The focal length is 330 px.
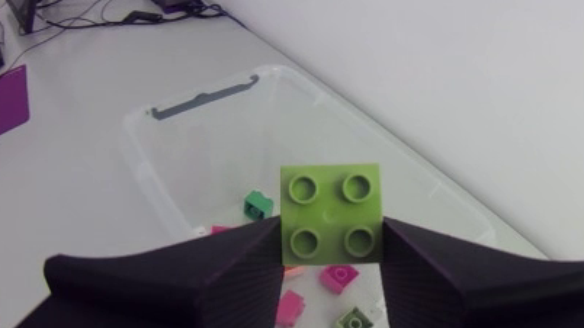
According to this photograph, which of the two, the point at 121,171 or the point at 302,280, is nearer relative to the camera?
the point at 302,280

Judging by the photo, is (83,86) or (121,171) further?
(83,86)

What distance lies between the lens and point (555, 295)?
0.112 ft

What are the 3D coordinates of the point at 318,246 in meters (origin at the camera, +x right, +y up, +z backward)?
(0.008, -0.025, -0.099)

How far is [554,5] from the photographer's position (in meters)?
0.28

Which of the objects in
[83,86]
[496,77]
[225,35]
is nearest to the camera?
[496,77]

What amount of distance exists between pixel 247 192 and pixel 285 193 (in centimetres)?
32.9

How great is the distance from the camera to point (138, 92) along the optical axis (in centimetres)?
56.6

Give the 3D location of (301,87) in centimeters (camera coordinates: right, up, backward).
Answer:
(0.9, 7.8, -33.1)

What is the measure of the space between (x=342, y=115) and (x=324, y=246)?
22.6 cm

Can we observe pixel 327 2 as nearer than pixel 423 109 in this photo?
No

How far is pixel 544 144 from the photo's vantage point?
1.232ft

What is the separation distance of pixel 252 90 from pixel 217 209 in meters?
0.16

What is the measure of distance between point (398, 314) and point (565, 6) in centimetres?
43.6

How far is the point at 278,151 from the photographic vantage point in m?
0.39

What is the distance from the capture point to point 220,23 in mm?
808

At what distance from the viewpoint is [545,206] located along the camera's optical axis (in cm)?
40.6

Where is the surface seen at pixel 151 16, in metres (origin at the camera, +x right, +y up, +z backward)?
(-0.394, 0.387, -0.779)

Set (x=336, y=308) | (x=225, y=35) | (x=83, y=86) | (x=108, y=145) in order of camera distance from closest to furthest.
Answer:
(x=336, y=308)
(x=108, y=145)
(x=83, y=86)
(x=225, y=35)

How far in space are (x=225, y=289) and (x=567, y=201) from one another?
531 mm

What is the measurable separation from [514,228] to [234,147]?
0.47 metres

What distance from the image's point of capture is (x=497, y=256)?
54 millimetres

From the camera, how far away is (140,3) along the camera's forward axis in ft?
2.84
